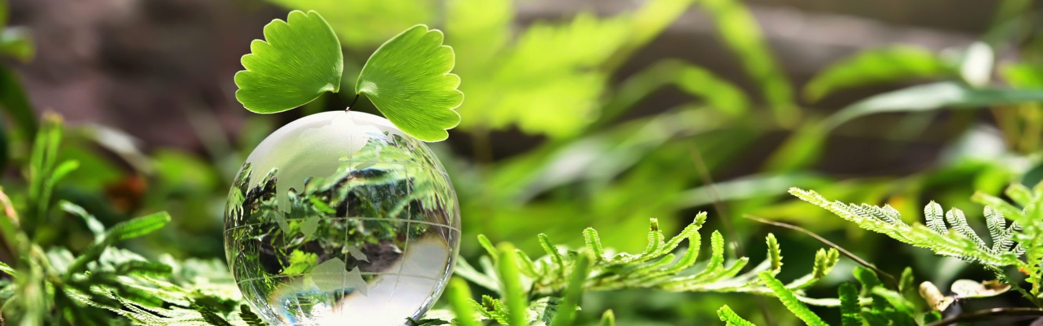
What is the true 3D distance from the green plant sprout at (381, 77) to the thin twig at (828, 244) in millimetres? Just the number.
121
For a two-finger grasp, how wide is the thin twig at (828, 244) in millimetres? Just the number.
1
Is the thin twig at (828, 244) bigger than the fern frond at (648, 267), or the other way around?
fern frond
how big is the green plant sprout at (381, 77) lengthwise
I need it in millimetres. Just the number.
58
